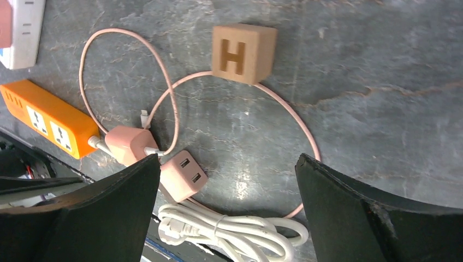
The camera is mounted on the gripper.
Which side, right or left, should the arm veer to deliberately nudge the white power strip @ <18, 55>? Left
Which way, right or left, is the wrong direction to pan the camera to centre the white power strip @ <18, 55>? Right
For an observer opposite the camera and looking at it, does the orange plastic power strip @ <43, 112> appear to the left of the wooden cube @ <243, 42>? No
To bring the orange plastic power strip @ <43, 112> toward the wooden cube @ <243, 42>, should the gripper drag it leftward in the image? No
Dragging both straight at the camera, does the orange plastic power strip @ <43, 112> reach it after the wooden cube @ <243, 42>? Yes
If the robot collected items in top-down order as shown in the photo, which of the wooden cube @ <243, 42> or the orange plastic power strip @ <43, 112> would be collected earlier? The wooden cube
